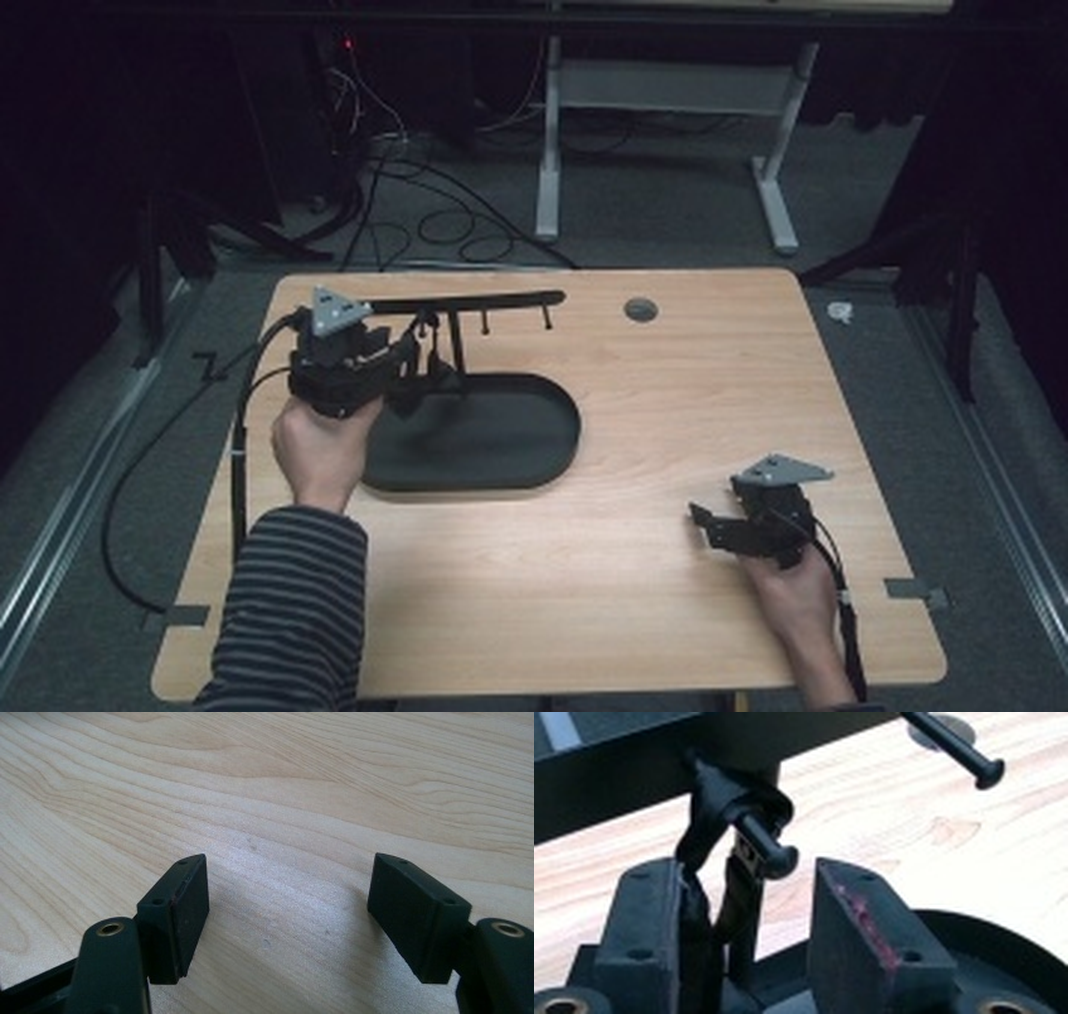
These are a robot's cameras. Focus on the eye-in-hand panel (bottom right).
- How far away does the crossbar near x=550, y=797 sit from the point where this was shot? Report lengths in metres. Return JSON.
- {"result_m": 0.134}
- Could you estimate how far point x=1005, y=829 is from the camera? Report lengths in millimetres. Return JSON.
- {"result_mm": 431}
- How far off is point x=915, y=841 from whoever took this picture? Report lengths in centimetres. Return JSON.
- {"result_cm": 41.3}
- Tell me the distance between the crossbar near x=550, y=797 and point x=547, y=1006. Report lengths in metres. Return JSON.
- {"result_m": 0.080}
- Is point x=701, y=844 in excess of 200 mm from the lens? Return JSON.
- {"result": false}
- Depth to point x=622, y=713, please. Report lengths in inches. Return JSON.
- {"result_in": 59.5}
